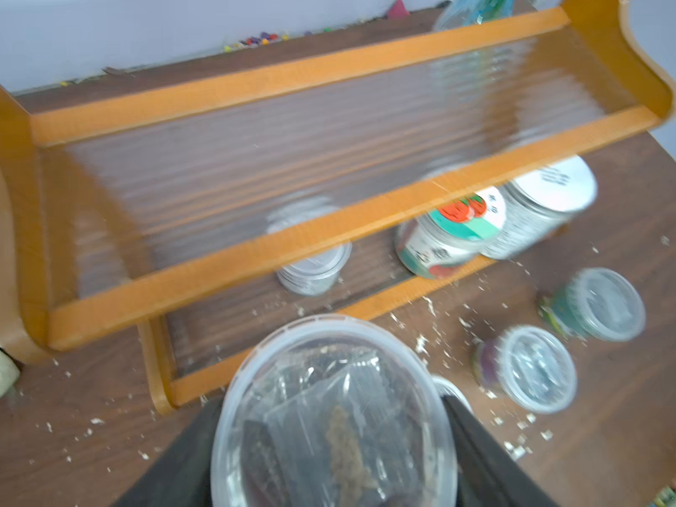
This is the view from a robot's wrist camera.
The spot at pixel (200, 333) — depth? Answer in a sentence. It's about 11.4 inches away.
Which is more close to camera, the spot at pixel (237, 146) or the spot at pixel (140, 77)? Answer in a sentence. The nearer one is the spot at pixel (237, 146).
camera to the spot at pixel (432, 331) distance pls
Tell me briefly. 13.0 inches.
